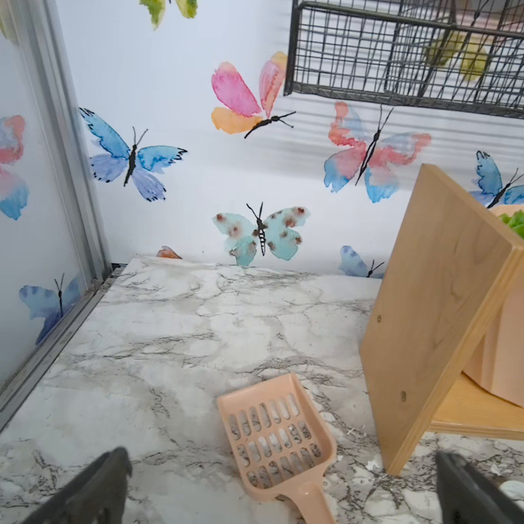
Measured at the fingertips, my distance to the scoop at column 282, row 442 is 8.8in.
